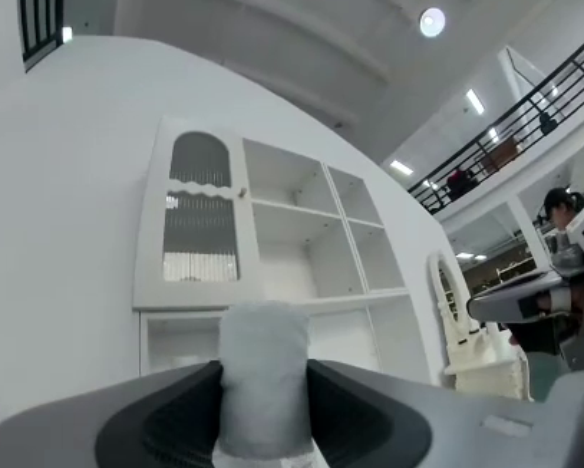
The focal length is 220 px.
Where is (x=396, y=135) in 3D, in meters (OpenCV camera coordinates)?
(2.283, -2.141, 4.434)

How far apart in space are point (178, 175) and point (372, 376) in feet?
1.99

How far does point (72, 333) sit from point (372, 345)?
1.14 meters

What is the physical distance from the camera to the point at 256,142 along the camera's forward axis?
2.634ft

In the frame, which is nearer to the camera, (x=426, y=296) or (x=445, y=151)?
(x=426, y=296)

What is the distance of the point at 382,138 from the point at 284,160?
4690 mm

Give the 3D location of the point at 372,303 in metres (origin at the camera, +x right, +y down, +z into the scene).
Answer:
(0.349, 0.290, 0.883)

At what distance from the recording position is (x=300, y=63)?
3635 millimetres

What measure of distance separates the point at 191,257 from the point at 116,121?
0.89 meters

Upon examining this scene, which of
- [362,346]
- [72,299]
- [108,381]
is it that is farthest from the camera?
[362,346]

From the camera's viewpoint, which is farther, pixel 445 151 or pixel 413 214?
pixel 445 151

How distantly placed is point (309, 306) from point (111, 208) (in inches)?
28.44

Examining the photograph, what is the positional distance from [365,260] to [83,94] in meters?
1.71

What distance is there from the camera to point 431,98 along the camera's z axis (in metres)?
3.69

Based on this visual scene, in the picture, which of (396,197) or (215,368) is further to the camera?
(396,197)

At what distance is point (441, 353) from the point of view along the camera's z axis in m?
1.19

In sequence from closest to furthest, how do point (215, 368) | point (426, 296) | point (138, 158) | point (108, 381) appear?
point (215, 368) < point (108, 381) < point (138, 158) < point (426, 296)

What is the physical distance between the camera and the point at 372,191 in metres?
1.67

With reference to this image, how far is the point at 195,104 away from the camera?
1109 mm

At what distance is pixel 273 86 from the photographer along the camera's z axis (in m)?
3.91

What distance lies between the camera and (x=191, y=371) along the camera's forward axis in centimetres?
7.4

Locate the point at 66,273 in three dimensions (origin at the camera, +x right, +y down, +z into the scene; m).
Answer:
(-0.652, 0.097, 0.424)

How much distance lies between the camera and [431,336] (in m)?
1.20
